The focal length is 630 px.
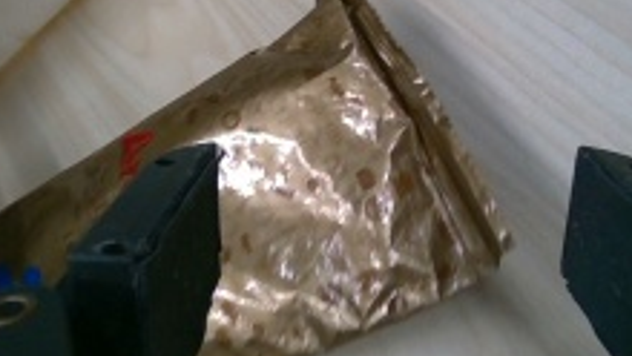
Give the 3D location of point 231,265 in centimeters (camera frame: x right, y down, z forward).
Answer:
(-2.1, 2.2, 16.1)

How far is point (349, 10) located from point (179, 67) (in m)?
0.09

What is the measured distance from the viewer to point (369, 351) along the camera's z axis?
166 mm

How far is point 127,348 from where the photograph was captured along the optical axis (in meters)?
0.07

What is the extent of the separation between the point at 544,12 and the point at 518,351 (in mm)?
93

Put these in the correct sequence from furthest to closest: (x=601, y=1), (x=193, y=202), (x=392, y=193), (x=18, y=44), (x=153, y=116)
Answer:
(x=18, y=44), (x=153, y=116), (x=601, y=1), (x=392, y=193), (x=193, y=202)

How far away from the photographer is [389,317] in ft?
0.48

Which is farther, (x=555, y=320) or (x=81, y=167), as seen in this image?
(x=81, y=167)

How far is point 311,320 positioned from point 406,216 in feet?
0.11

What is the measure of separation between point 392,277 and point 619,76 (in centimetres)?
8.0

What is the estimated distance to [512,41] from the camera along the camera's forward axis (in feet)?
0.57

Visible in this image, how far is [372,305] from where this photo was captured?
0.479ft

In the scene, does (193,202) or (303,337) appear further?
(303,337)

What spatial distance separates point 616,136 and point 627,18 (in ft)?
0.11

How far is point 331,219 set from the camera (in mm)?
153

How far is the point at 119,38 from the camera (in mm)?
246

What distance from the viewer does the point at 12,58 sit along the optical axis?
0.890 ft

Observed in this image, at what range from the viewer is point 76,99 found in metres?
0.25

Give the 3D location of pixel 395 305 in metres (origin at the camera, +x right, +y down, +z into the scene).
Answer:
(0.018, 0.029, 0.144)

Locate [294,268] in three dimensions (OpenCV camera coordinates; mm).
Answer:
(-5, 22, 156)

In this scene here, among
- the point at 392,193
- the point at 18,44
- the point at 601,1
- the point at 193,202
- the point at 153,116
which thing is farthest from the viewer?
the point at 18,44

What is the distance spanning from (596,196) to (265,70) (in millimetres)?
103
